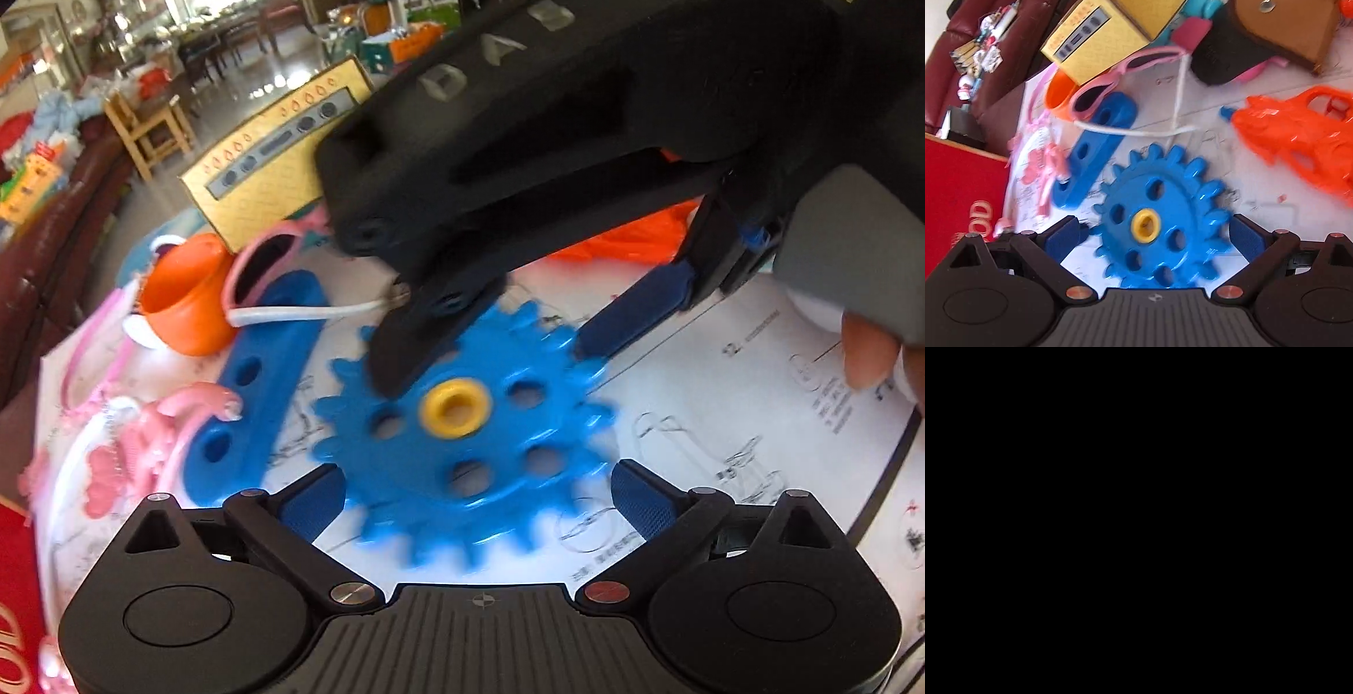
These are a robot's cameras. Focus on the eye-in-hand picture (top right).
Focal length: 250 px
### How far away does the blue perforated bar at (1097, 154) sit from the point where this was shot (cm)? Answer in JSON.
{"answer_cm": 23.7}

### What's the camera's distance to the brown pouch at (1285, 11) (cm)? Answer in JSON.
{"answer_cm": 13.4}

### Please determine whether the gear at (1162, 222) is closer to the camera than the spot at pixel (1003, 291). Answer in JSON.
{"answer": false}

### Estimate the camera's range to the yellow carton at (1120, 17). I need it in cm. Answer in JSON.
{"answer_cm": 14.0}

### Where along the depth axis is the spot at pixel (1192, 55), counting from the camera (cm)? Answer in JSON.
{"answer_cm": 18.9}

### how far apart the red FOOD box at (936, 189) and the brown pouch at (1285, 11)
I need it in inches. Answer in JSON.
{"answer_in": 18.3}

